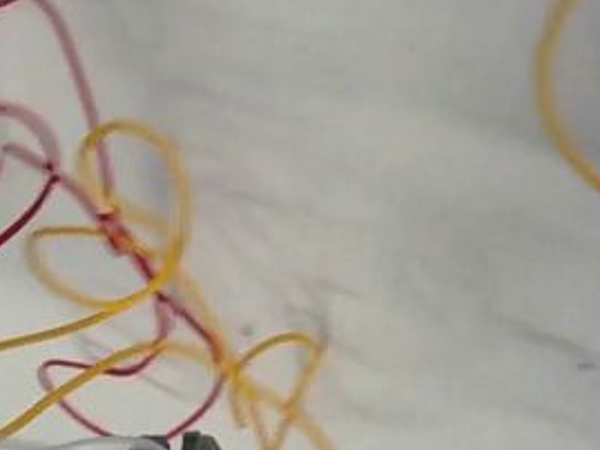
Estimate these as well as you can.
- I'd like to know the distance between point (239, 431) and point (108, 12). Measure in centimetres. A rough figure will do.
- Looks like 12 cm.
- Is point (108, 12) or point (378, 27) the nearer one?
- Point (378, 27) is nearer.
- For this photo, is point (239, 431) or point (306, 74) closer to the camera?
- It's point (306, 74).
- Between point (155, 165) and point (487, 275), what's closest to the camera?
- Point (487, 275), by the look of it.
